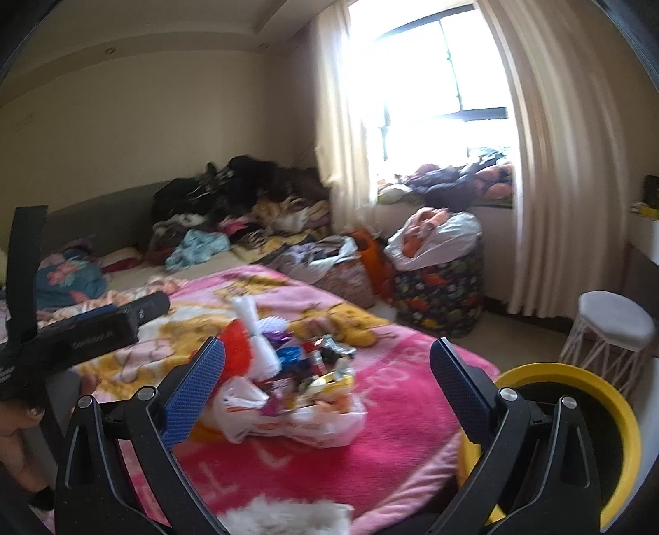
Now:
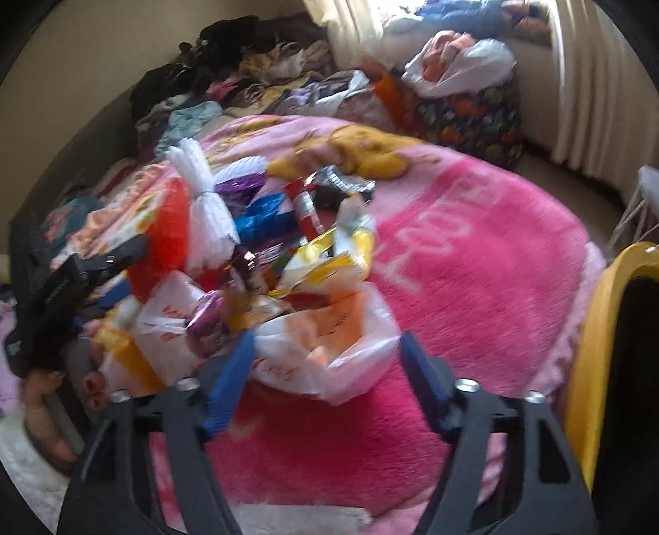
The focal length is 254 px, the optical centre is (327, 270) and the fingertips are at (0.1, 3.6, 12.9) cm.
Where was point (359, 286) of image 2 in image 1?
[348, 394]
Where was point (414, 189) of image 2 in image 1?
[379, 354]
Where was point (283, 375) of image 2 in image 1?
[311, 428]
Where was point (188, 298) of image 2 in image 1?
[249, 391]
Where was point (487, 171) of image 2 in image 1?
[425, 343]
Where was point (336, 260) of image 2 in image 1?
[337, 383]
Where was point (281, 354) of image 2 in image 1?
[310, 419]
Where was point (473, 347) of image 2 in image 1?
[404, 429]
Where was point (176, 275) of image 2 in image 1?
[243, 378]
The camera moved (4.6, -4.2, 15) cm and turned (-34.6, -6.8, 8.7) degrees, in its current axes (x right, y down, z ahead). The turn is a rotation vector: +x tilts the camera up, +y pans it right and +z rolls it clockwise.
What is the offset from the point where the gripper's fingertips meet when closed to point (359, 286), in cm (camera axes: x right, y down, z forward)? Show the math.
Same point in image 1: (348, 394)
Lens distortion: too large to triangulate
Estimated depth ≈ 11.4 cm
Right of the camera = (x - centre x) · depth / focal length = (359 - 327) · 11.4 / 254 = 1.4 cm
Down from the camera = (y - centre y) · depth / focal length = (286 - 270) · 11.4 / 254 = 0.7 cm
From the fingertips = (right, down, depth) - fingertips = (1.4, 0.7, 11.4) - (0.1, 3.6, 12.9) = (1.3, -2.9, -1.5) cm
Between the fingers? no
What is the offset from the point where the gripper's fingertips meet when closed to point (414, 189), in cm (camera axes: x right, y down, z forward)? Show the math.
Same point in image 1: (379, 354)
Lens distortion: small
Corrected for the turn = (379, 354) rotated by (34.6, 6.8, -8.7) degrees = (412, 184)
Shift in y = 184 - 189 = -5 px, too small to triangulate
Estimated depth ≈ 22.1 cm
Right of the camera ≈ 8.2 cm
Down from the camera ≈ -7.7 cm
From the fingertips = (right, down, depth) - fingertips = (8.2, -7.7, 22.1) - (0.1, 3.6, 12.9) = (8.1, -11.3, 9.2) cm
Between the fingers? no
